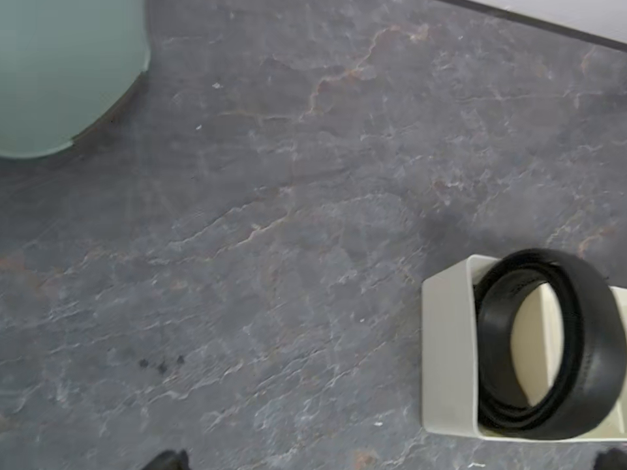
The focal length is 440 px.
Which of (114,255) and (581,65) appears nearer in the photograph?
(114,255)

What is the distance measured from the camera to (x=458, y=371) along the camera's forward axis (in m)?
0.303

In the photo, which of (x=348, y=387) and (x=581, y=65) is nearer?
(x=348, y=387)

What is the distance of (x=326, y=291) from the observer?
0.348m

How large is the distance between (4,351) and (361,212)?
0.812ft

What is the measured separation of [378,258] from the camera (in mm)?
370

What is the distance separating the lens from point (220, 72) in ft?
1.246

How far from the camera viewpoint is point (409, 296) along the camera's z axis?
369mm

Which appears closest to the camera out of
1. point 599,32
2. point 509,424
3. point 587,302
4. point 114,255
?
point 587,302

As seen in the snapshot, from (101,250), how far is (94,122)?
7.9 centimetres

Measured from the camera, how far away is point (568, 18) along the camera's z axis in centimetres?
58.0

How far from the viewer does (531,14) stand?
56.9 centimetres

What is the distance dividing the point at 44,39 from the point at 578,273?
0.315 meters

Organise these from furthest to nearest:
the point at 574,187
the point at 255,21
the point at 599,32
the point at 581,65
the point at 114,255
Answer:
the point at 599,32
the point at 581,65
the point at 574,187
the point at 255,21
the point at 114,255

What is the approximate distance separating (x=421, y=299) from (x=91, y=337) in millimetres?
237

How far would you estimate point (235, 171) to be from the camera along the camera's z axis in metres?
0.357

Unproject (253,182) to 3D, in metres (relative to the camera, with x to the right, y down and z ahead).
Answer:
(-0.044, -0.039, 0.358)

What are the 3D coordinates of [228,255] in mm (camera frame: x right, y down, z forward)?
(-58, 14, 336)

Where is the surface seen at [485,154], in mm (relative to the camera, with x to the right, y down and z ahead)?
(186, -80, 442)

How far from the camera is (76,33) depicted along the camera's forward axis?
248 mm

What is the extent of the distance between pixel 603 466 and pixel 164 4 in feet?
1.363

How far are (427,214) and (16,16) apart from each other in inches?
12.13

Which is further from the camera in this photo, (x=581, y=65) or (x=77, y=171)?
(x=581, y=65)
